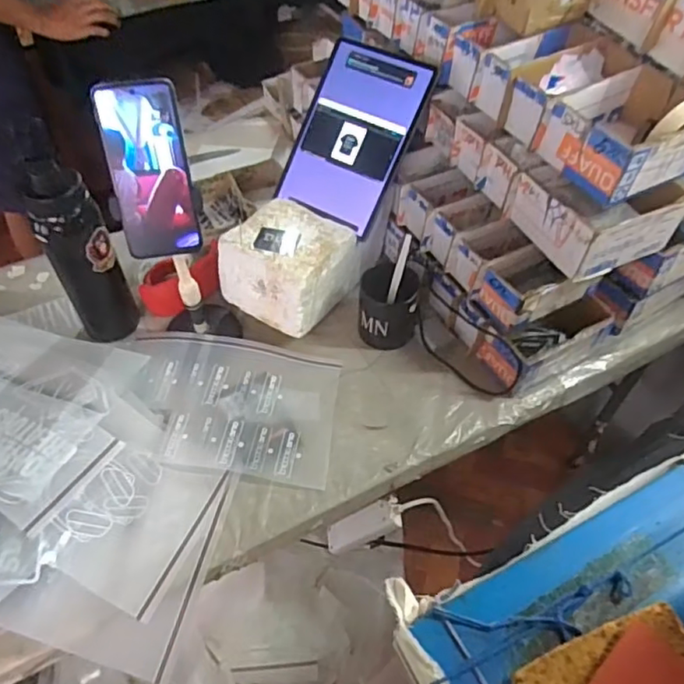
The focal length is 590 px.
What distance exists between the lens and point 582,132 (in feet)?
2.165

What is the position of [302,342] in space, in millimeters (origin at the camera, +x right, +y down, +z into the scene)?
(-57, 1, 861)

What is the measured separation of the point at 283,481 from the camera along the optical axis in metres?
0.720

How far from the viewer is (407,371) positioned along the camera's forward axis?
0.840 m

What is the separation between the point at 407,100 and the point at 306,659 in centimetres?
84.0

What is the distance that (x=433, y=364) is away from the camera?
84.6 cm

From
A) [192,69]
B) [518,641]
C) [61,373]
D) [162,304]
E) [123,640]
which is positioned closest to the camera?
[518,641]

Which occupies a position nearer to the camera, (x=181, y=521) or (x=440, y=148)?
(x=181, y=521)

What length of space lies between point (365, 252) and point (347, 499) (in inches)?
14.83

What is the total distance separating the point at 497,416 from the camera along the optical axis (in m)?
0.786

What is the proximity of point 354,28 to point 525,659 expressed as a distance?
3.095 feet

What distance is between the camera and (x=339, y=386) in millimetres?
817

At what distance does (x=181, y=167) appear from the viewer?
0.599 m

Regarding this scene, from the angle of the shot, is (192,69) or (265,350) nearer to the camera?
(265,350)

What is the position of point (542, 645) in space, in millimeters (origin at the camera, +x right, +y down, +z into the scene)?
(149, 225, 440)

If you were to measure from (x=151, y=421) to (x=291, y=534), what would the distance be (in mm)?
231

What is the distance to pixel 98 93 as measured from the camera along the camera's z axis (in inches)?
21.88

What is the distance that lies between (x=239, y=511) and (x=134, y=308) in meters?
0.355

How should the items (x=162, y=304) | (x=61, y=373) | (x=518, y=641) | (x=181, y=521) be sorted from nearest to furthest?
(x=518, y=641) < (x=181, y=521) < (x=61, y=373) < (x=162, y=304)

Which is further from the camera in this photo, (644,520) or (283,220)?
(283,220)

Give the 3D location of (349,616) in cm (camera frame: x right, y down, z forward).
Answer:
(1.2, 43.9, 94.7)

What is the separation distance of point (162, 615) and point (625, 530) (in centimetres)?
46.6

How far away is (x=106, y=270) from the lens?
773 mm
